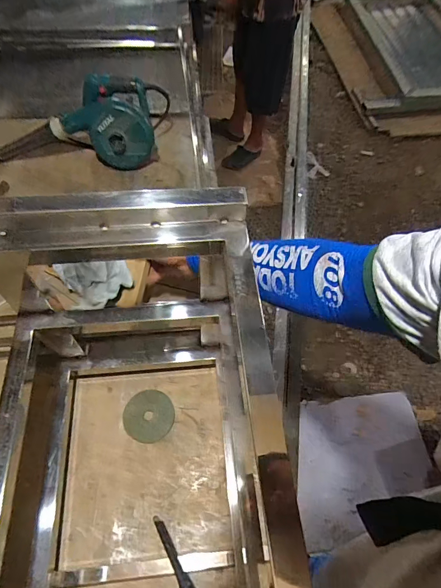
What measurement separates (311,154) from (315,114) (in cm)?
41.4

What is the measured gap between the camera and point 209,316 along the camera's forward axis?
512 millimetres

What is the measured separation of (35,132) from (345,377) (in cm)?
136.7

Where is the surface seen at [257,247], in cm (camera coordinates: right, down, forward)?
(5.2, -6.6, 52.1)

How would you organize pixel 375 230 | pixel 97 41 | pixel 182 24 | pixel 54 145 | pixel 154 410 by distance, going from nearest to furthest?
pixel 154 410, pixel 54 145, pixel 97 41, pixel 182 24, pixel 375 230

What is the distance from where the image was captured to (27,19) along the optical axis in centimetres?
114.0

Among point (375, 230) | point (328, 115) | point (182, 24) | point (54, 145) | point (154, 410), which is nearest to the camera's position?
point (154, 410)

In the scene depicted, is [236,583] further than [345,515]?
No

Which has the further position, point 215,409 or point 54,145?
point 54,145

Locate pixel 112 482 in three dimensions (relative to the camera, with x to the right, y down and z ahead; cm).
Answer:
(-17.3, 30.4, 58.8)

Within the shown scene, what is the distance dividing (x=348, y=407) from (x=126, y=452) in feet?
3.565

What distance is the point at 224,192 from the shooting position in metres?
0.369

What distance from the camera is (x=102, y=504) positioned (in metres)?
0.571

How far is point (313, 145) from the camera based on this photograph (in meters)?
2.306

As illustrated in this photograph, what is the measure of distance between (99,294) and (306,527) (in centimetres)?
107.0

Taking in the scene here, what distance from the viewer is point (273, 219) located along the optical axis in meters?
1.947

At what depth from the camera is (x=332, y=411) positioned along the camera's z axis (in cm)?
144.4

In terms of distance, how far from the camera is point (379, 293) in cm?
35.4

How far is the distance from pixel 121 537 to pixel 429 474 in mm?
1156

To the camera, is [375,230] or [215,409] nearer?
[215,409]

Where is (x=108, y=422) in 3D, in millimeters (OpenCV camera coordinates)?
(-194, 224, 634)

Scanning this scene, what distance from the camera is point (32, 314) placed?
498 millimetres

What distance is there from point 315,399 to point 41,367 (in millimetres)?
1104
